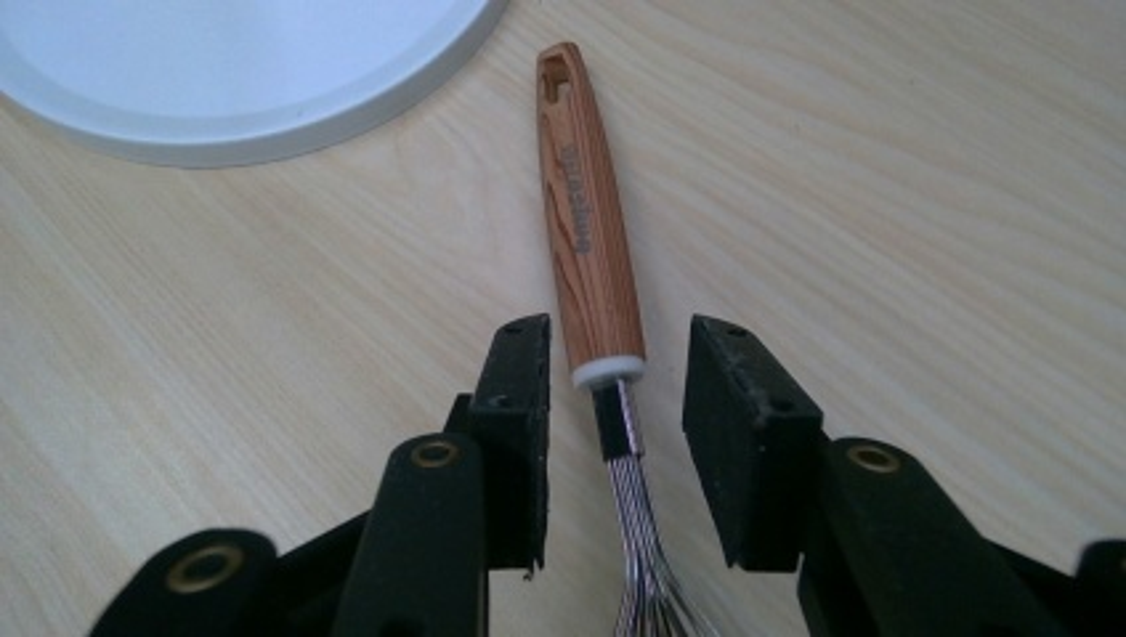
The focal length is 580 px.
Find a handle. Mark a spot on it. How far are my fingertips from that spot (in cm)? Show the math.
Where the fingertips would meet: at (607, 352), depth ≈ 11.2 cm
Handle: at (598, 314), depth ≈ 15.7 cm
Forward = object depth - fingertip depth = 15.7 - 11.2 = 4.5 cm
Right of the fingertips ≈ 0.1 cm
Down from the fingertips ≈ -0.8 cm
Straight-line distance = sqrt(forward^2 + right^2 + down^2) = sqrt(4.5^2 + 0.1^2 + (-0.8)^2) = 4.6 cm
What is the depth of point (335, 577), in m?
0.06
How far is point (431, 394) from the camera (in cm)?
16.8
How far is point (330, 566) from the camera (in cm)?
6.3
